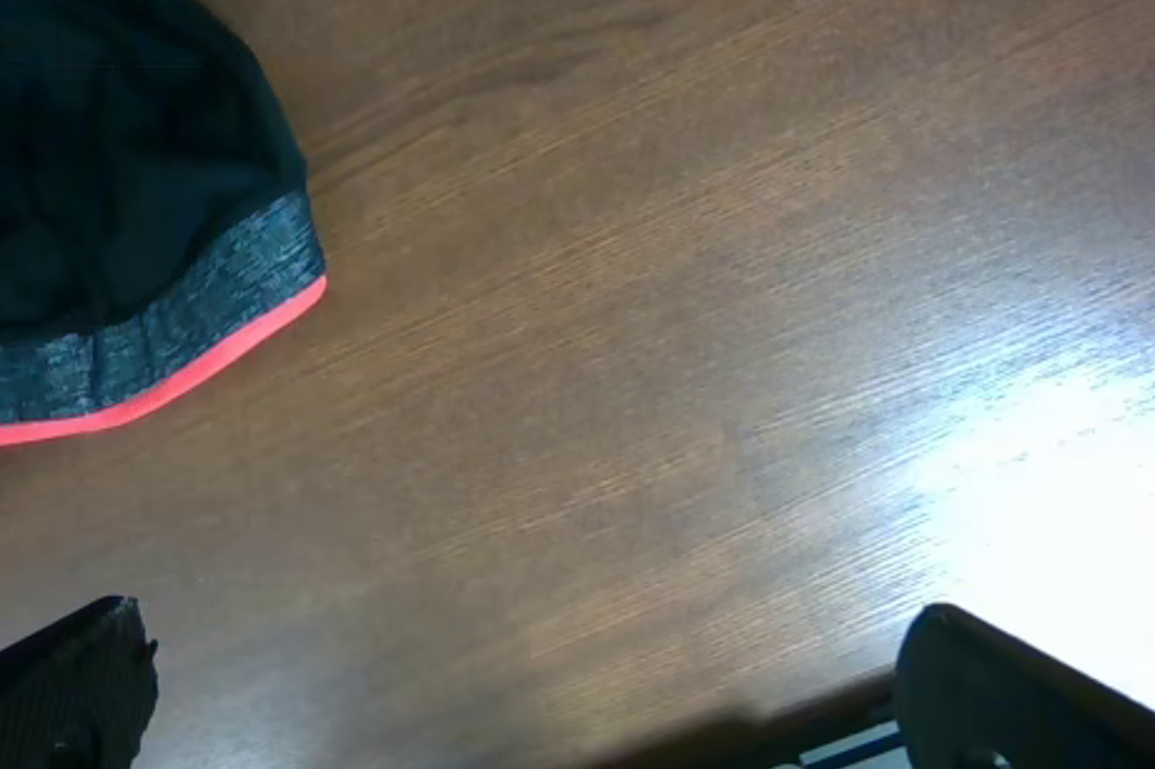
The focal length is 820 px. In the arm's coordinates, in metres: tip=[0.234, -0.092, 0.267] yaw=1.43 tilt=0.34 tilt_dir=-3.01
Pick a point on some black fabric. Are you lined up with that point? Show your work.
Black fabric: at (11, 111)
Where the gripper would land: (585, 358)
Offset right in the image ≈ -0.255 m
Offset up in the image ≈ 0.108 m
Image right, in the arm's axes = (cos(yaw), sin(yaw)) = (cos(1.43), sin(1.43)) = (0.140, 0.990)
Image up, in the arm's axes = (-sin(yaw), cos(yaw)) = (-0.990, 0.140)
Move = offset right · image right + offset up · image up = -0.255 · (0.140, 0.990) + 0.108 · (-0.990, 0.140) = (-0.143, -0.237) m
New position = tip + move = (0.234, -0.092) + (-0.143, -0.237) = (0.091, -0.329) m
Length of the move = √((-0.143)² + (-0.237)²) = 0.277 m
Lined up (within 0.02 m)? 0.277 ≥ 0.02, so no
